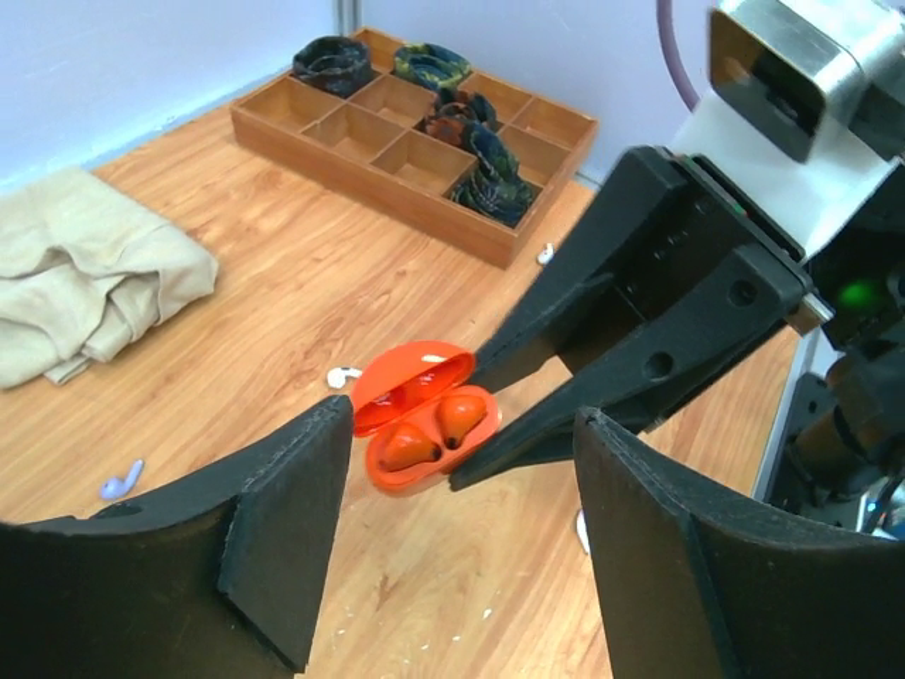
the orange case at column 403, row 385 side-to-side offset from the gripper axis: Left by 1.8 cm.
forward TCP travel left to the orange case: 2.2 cm.
